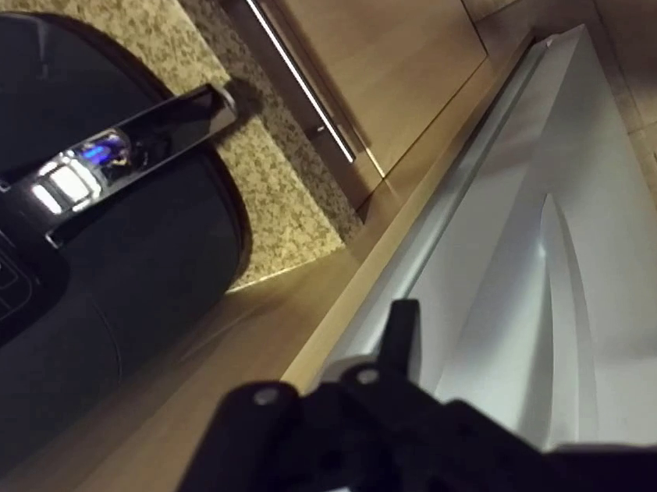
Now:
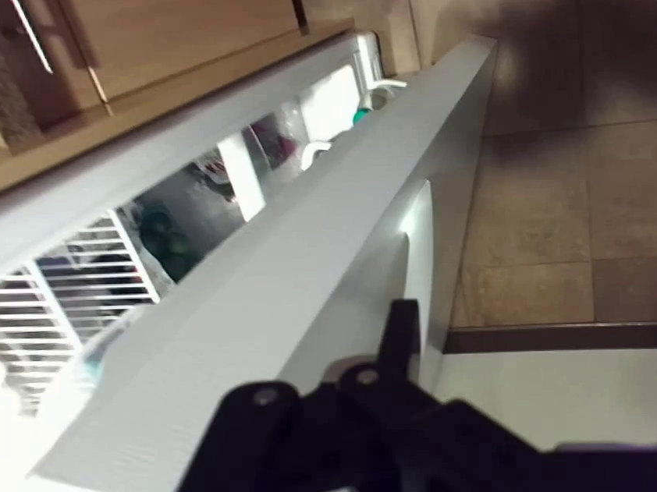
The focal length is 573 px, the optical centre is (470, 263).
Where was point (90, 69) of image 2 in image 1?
[367, 149]
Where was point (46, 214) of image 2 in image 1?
hidden
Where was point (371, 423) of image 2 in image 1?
on the gripper
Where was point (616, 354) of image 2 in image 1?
out of view
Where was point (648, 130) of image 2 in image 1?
out of view
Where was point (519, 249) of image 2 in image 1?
out of view
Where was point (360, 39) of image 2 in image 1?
[548, 44]
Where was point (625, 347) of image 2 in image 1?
out of view
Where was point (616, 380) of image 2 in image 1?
out of view
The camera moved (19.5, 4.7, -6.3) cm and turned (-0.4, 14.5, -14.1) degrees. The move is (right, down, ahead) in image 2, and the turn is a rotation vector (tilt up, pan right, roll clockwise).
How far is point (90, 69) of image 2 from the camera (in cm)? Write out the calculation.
In image 1: (367, 149)
Lens distortion: small
Corrected for the turn = (367, 149) rotated by (0.4, -14.5, 14.1) degrees = (243, 94)
Disparity in x = 243 - 90 = 153 px
Pixels from centre = 243 - 470 = -227 px
Depth = (focal length · move right - pixels from centre · move ahead) / disparity = (573 · 19.5 - (-227) · (-6.3)) / 153 = (11173.5 - 1430.1) / 153 = 9743.4 / 153 = 63.7 cm
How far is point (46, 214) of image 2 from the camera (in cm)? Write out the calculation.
In image 1: hidden, so can't triangulate
Depth by eye ≈ 46.6 cm
